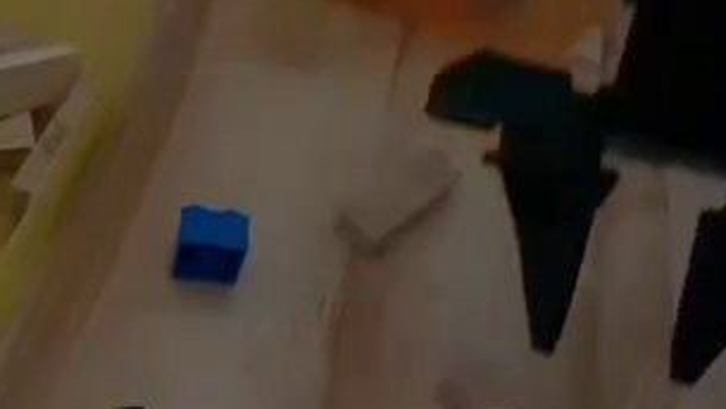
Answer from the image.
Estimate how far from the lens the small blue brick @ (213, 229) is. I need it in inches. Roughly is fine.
14 inches
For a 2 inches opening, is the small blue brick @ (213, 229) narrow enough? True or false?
True
